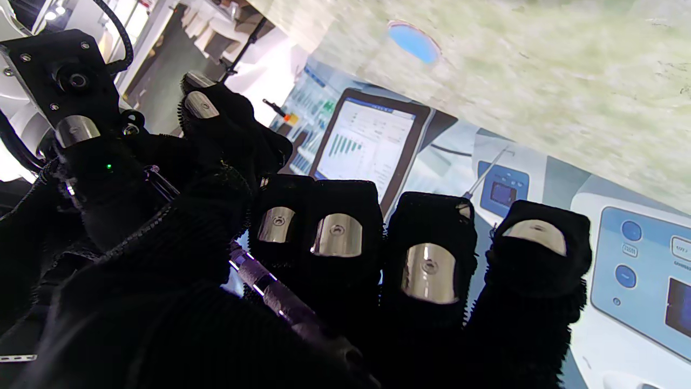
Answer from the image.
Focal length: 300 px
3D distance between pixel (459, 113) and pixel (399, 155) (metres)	0.22
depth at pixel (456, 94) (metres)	0.52
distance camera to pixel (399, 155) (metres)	0.80
